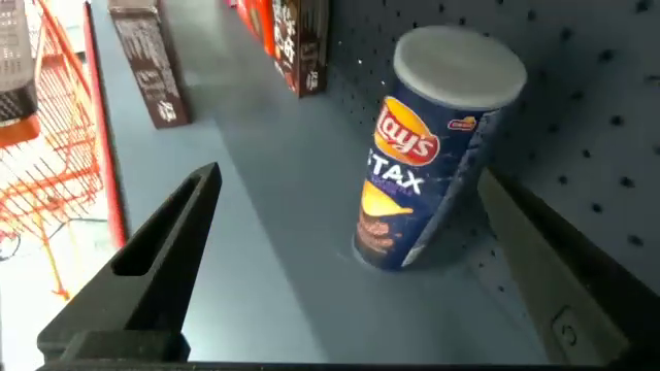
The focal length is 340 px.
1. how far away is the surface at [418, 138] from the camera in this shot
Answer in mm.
215 millimetres
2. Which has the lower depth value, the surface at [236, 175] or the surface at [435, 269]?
the surface at [435, 269]
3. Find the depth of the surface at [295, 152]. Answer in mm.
454 millimetres
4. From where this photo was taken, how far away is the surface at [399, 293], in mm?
335 millimetres
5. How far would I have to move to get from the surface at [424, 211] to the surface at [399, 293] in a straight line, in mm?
111 millimetres
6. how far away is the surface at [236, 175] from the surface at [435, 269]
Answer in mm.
253 millimetres
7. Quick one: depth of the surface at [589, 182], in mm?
221 millimetres
